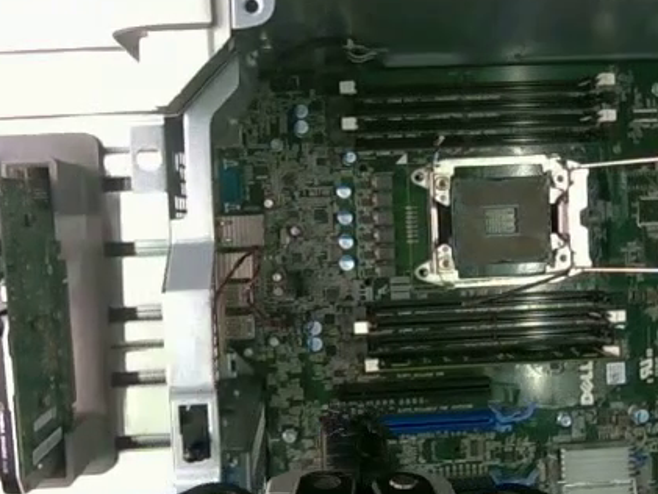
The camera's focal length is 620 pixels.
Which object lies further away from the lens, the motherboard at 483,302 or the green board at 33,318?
The motherboard
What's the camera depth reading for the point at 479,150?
About 36.1 centimeters
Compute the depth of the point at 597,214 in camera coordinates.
About 36.6 centimeters
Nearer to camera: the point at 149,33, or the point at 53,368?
The point at 149,33
